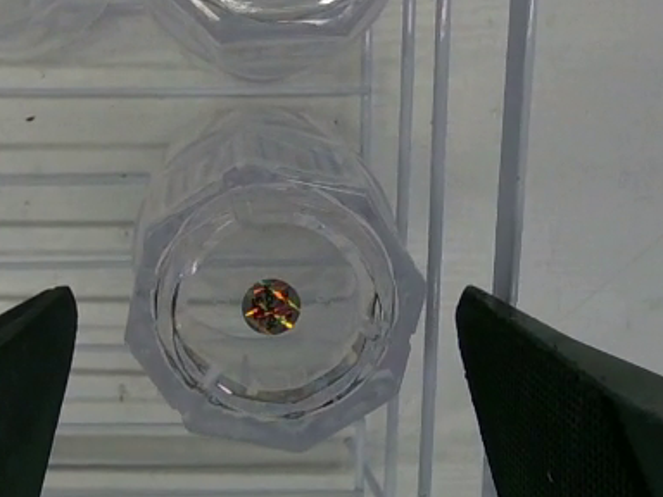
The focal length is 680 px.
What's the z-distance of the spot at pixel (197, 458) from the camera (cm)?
About 27.8 centimetres.

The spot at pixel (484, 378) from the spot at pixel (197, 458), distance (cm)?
About 17.4 centimetres.

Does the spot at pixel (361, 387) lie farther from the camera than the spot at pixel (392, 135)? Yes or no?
No.

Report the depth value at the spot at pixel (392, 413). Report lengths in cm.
About 28.1 centimetres.

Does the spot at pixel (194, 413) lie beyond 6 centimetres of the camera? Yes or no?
Yes.

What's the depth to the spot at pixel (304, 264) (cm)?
About 15.0 centimetres.

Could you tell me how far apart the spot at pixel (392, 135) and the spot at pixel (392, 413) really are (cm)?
About 11.2 centimetres.

